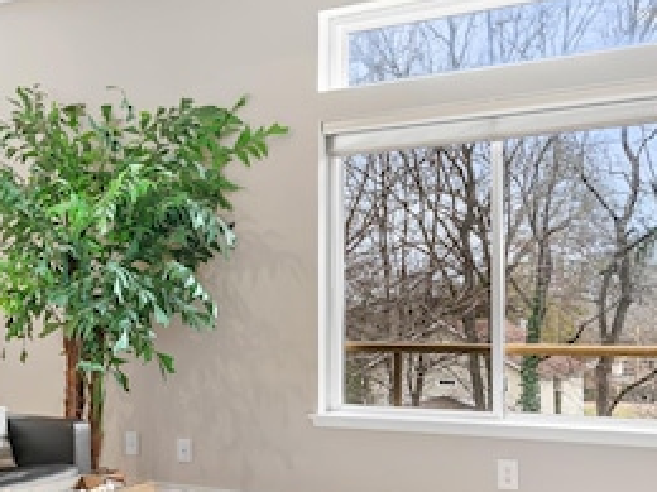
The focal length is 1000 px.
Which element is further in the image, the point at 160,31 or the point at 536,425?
the point at 160,31

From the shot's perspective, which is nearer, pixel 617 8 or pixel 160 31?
pixel 617 8

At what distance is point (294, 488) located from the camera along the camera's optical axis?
193 inches

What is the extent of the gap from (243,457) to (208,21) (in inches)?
89.7

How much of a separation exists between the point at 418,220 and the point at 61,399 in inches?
90.6

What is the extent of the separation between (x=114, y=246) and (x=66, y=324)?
450mm

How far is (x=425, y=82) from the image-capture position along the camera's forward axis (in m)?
4.77

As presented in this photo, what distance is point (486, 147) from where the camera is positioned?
15.6 ft

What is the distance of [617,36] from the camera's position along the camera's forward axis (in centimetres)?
454

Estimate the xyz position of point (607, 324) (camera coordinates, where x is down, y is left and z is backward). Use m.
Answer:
(0.34, -1.18, -4.50)

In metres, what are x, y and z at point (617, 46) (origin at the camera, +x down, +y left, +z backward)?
(-0.83, -1.19, -4.51)

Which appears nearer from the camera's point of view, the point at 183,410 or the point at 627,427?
the point at 627,427

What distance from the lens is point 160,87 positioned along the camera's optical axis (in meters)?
5.41

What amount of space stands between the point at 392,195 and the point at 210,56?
1232 millimetres

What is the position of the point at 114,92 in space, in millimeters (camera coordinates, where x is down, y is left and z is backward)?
(-856, 1189, -5532)

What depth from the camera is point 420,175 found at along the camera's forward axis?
489cm

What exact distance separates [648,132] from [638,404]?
3.73ft

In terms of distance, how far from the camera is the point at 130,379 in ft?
17.7

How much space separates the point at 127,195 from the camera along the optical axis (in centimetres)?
464

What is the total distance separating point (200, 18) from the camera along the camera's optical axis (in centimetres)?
532

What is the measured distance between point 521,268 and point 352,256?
819 millimetres
